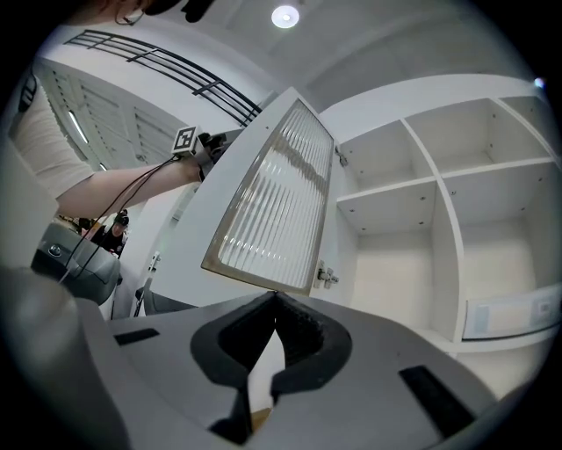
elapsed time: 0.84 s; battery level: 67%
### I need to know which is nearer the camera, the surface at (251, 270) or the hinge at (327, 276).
the surface at (251, 270)

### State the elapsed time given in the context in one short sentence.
The elapsed time is 0.84 s.

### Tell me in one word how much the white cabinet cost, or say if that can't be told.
Unknown

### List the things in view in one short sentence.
There are a gripper, a white cabinet with shelves and an open ribbed-glass door, a person's arm, a black railing and a ceiling light.

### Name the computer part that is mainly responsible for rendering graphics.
The graphics card (GPU)

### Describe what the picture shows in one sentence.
A fisheye view past a gripper's jaws shows a white cabinet with its glass-paneled door open and empty-looking compartments, while someone's arm reaches in from the left.

